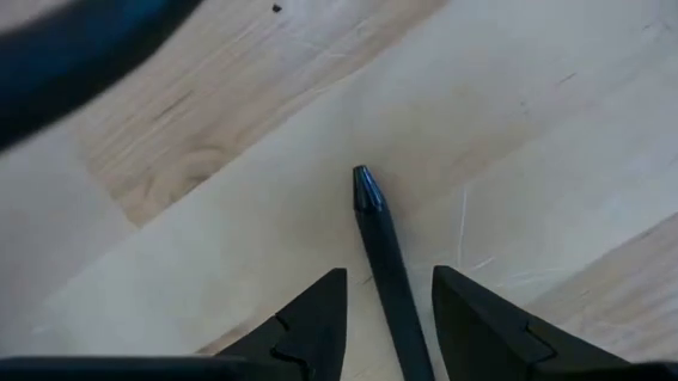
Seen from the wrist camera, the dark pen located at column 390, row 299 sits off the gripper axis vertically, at 0.8 centimeters down.
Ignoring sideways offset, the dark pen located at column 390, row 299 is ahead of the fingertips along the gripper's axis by 0.7 centimeters.
